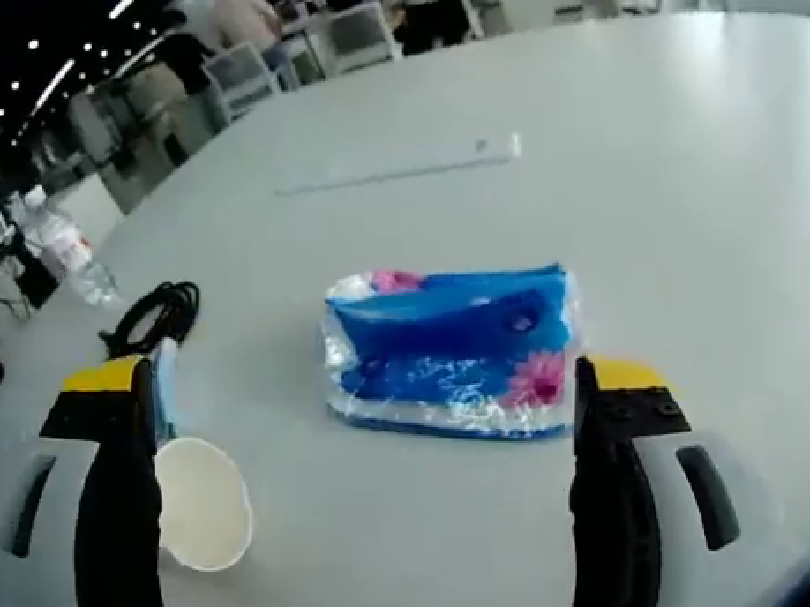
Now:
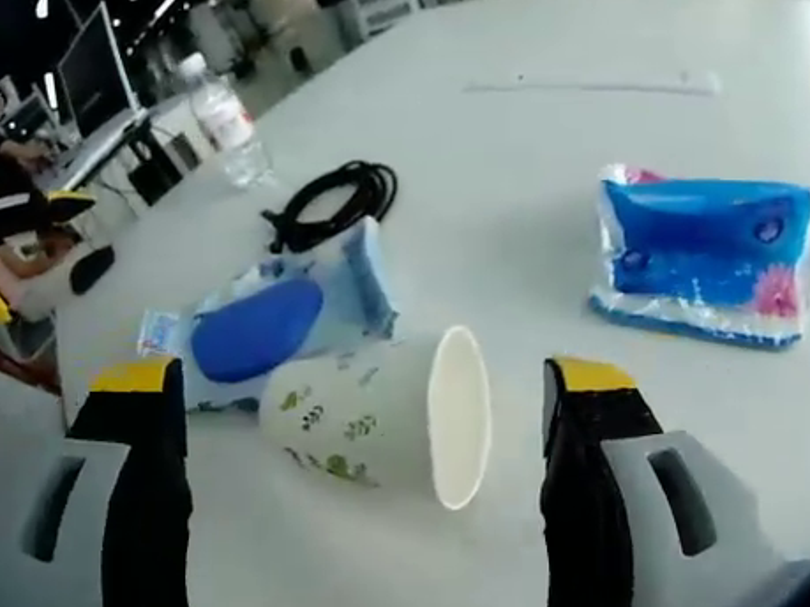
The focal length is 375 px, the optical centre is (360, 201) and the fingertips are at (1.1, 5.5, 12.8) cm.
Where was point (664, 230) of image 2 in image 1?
[399, 337]
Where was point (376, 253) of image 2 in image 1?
[168, 373]
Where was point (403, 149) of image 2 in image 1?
[216, 260]
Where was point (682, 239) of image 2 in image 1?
[421, 342]
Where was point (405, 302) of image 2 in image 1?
[191, 417]
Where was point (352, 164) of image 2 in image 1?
[164, 285]
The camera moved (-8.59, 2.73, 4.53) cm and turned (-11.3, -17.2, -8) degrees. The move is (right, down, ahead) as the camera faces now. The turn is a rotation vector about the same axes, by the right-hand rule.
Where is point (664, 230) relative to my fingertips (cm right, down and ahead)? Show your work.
Same point in image 1: (399, 337)
Lens distortion: too large to triangulate
Depth by eye ≈ 14.4 cm
Right of the camera ≈ 15.5 cm
Down from the camera ≈ 1.5 cm
From the fingertips = (right, down, depth) − fingertips = (15.5, 1.5, 14.4) − (1.1, 5.5, 12.8) = (14.4, -4.0, 1.6) cm
Between the fingers? no
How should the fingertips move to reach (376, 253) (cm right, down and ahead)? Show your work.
Same point in image 1: (168, 373)
Lens distortion: too large to triangulate
Depth by eye ≈ 23.3 cm
Right of the camera = (x − centre x) × depth / focal length = (376 − 360) × 23.3 / 375 = 1.0 cm
Down from the camera = (y − centre y) × depth / focal length = (253 − 201) × 23.3 / 375 = 3.2 cm
From the fingertips = (right, down, depth) − fingertips = (1.0, 3.2, 23.3) − (1.1, 5.5, 12.8) = (-0.1, -2.3, 10.5) cm
Between the fingers? no
